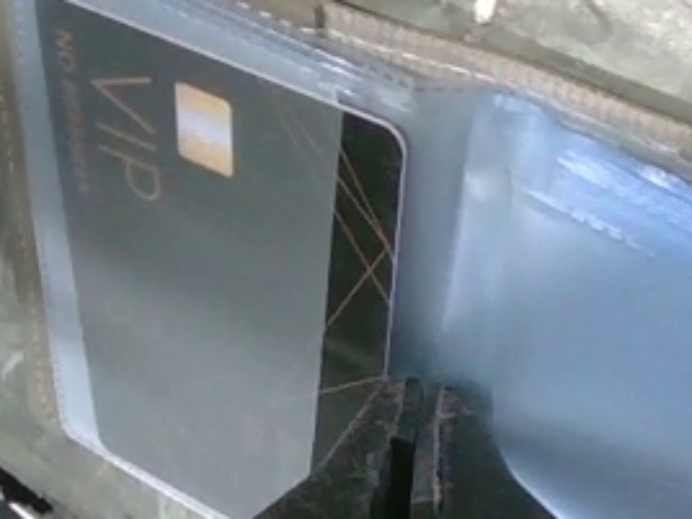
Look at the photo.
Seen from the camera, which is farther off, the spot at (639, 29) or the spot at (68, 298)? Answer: spot at (68, 298)
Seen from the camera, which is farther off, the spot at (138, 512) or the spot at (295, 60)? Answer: spot at (138, 512)
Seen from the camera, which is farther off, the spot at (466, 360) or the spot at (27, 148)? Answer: spot at (27, 148)
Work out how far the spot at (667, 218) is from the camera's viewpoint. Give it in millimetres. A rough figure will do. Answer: 120
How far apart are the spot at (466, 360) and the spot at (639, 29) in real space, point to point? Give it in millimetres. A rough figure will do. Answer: 51
